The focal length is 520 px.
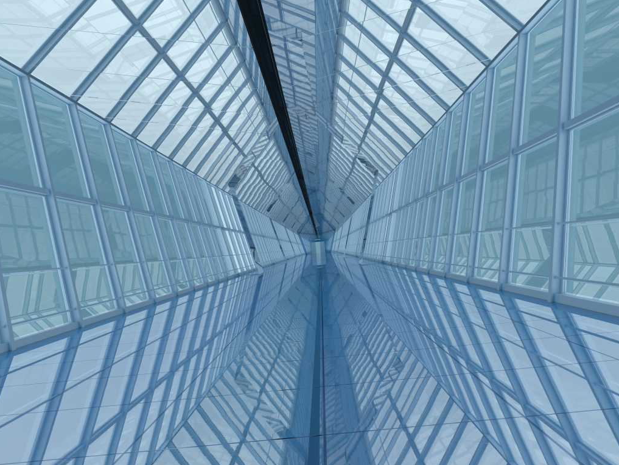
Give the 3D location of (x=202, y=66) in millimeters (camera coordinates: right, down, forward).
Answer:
(-1685, -2510, 7701)

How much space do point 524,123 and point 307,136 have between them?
22.6 metres

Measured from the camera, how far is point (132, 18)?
19.9 ft

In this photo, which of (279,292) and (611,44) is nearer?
(279,292)

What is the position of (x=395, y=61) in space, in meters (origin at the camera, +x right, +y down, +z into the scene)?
(1.55, -2.98, 8.85)

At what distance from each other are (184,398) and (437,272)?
10.9 metres

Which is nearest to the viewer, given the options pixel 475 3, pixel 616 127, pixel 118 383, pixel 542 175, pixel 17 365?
pixel 118 383

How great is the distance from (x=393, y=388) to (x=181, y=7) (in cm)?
442

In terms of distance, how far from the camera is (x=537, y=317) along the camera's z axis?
6.03m

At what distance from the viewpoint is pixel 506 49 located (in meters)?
9.99

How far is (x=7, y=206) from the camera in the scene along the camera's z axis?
3479 cm

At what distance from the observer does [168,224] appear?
30.5 meters

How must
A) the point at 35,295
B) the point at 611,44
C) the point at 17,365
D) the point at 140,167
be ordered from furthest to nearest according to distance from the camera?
the point at 611,44 > the point at 35,295 > the point at 140,167 > the point at 17,365

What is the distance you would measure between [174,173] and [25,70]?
33.6ft

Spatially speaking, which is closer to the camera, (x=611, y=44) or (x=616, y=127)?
(x=616, y=127)

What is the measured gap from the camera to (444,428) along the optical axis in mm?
2946

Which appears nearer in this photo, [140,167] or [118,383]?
[118,383]

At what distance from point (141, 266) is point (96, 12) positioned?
814cm

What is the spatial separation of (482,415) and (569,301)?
4.22 meters

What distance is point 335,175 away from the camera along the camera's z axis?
22862mm

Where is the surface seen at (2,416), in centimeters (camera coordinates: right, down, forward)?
(-206, 117, 399)

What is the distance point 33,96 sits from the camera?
30.8 feet

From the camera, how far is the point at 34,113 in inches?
367
